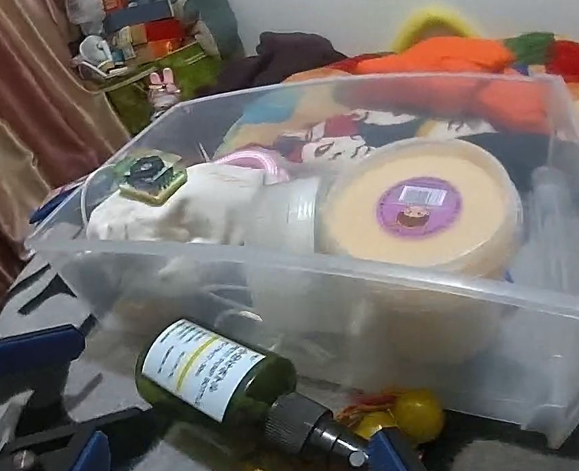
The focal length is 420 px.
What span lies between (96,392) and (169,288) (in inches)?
3.27

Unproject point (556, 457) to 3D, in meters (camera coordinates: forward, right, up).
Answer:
(0.115, 0.101, -0.072)

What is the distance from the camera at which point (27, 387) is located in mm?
206

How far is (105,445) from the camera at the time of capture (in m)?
0.094

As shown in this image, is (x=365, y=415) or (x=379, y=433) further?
(x=365, y=415)

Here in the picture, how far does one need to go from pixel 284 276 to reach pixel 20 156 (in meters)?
1.828

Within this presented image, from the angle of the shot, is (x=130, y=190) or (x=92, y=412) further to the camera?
(x=130, y=190)

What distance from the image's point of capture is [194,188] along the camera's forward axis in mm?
190

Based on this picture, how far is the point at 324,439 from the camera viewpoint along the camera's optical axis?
120 mm

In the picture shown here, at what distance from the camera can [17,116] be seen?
4.943 feet

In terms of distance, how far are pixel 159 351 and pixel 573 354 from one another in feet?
0.460

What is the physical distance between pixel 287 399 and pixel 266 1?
1917 mm

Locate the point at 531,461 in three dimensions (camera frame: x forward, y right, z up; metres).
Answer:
(0.117, 0.091, -0.073)

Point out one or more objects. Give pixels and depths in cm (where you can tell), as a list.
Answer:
- dark green spray bottle [216, 379]: 13.3 cm
- clear plastic bin [576, 310]

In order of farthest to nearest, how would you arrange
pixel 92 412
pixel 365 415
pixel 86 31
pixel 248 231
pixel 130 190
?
pixel 86 31
pixel 130 190
pixel 92 412
pixel 248 231
pixel 365 415

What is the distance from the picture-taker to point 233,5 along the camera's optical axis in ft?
5.726

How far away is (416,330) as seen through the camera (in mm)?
120

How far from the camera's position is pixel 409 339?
12.4 centimetres
